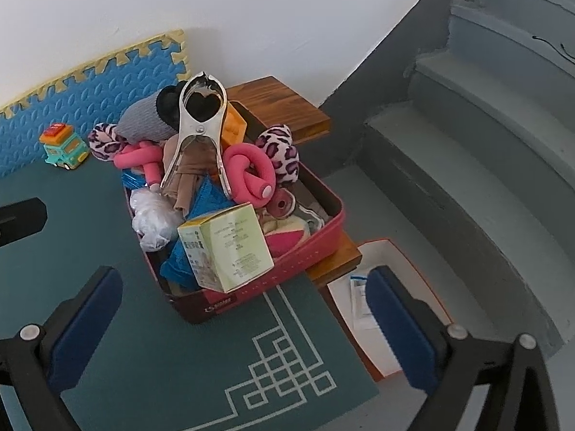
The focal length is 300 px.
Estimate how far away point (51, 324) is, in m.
0.07
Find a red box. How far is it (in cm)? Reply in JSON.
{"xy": [309, 252], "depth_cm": 25.4}
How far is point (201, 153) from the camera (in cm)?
26.1
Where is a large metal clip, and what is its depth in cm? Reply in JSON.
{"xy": [200, 129], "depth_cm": 24.0}
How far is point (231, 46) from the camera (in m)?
0.61
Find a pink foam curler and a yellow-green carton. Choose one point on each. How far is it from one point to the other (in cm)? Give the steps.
Pink foam curler: pixel (249, 168), depth ≈ 26.3 cm
Yellow-green carton: pixel (232, 245), depth ≈ 19.4 cm
Offset across the image ≈ 5.6 cm
Depth offset = 26.3 - 19.4 = 6.9 cm
Total distance = √(offset across the image² + depth offset²) = √(5.6² + 6.9²) = 8.9 cm
